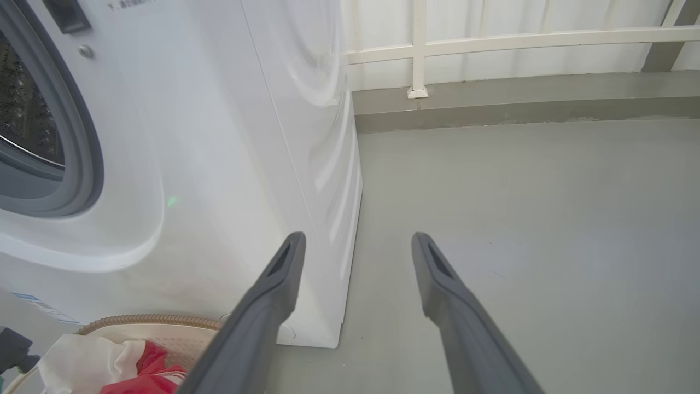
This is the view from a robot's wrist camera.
- nearer to lens (point (482, 83) / point (420, 336)): point (420, 336)
- 3D dist point (420, 336) to the white railing at (418, 48) (mm): 800
- depth of the white railing at (418, 48) (mm): 820
